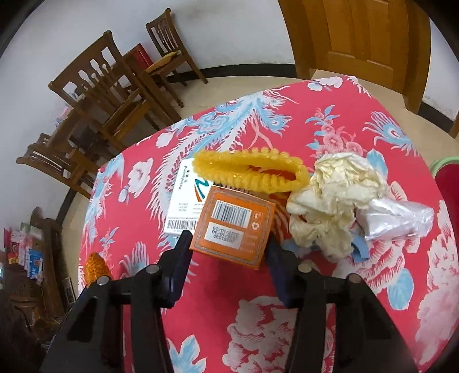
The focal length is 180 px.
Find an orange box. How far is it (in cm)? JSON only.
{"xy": [235, 223], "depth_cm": 10.3}
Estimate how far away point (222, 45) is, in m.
1.13
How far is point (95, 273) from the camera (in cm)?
11.8
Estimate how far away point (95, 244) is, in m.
0.23
